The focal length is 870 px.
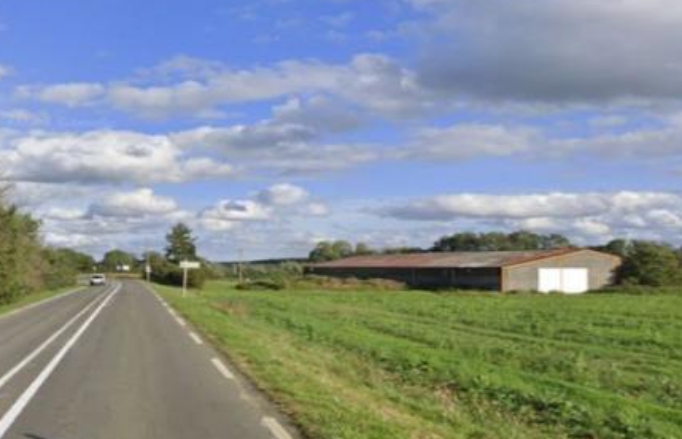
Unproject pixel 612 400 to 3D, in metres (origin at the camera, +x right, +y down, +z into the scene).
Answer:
(4.61, 3.07, 14.92)

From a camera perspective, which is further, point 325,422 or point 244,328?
point 244,328

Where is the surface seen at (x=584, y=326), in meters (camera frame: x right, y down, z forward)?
(9.12, 4.04, 32.97)

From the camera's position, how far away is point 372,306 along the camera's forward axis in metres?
50.3

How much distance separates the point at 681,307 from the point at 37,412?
41.3 m

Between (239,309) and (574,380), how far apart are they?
25.3 meters

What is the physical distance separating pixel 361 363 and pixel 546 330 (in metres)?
14.1

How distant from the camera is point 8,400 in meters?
11.8

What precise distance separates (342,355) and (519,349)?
5.43m

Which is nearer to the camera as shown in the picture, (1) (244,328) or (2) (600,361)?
(2) (600,361)

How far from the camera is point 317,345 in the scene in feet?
78.7

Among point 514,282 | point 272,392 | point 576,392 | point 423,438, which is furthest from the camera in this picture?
point 514,282

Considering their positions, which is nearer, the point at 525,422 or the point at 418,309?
the point at 525,422

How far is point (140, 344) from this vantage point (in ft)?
70.4

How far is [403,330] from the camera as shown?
30.6m

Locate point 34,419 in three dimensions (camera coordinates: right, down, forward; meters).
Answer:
(-3.70, 2.41, 10.29)

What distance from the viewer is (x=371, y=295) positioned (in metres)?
70.3

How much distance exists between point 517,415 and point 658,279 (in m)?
69.0

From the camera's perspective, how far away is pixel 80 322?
3056 centimetres

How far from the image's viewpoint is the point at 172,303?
46.6m

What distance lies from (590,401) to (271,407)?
19.9 ft

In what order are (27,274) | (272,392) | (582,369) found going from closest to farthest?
1. (272,392)
2. (582,369)
3. (27,274)

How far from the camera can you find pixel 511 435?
1094 centimetres
